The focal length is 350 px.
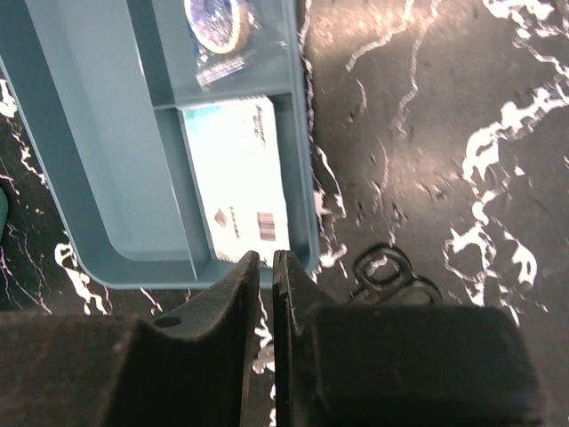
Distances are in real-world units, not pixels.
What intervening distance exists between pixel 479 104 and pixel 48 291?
1.079 feet

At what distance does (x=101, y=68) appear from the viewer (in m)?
0.200

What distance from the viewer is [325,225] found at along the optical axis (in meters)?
0.216

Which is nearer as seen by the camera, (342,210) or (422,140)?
(422,140)

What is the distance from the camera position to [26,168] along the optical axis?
23.6 centimetres

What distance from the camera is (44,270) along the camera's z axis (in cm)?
27.1

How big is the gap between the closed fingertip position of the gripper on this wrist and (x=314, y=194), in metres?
0.072

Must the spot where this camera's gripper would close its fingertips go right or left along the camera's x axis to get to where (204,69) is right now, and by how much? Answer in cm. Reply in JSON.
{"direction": "left", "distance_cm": 3.6}

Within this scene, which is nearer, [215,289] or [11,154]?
[215,289]

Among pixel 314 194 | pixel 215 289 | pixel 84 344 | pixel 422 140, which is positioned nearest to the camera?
pixel 84 344

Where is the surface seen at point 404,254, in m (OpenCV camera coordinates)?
(0.073, 0.023, 0.215)

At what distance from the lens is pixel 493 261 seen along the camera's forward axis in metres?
0.207

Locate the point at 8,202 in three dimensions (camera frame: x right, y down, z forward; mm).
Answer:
(-200, -10, 249)

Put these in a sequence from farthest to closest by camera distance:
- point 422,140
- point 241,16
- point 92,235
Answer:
point 92,235
point 422,140
point 241,16

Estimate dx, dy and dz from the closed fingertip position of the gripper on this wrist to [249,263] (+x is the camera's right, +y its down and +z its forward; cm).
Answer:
(-0.5, 0.1, -2.0)

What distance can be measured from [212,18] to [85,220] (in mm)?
151

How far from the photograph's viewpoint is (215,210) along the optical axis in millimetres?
221

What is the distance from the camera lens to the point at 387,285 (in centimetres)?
22.5

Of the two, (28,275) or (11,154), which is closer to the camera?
(11,154)

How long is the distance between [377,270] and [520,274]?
0.084m

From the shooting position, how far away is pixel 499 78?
0.170 meters

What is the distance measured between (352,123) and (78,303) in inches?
9.94

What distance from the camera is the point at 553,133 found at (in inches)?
6.90

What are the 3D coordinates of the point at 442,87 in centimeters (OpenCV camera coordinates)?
(7.9, -6.5, 17.5)

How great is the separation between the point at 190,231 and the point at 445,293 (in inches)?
6.54

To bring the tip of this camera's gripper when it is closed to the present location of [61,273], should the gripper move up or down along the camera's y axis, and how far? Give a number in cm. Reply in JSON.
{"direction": "down", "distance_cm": 2.7}

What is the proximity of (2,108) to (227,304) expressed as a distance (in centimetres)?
23.3
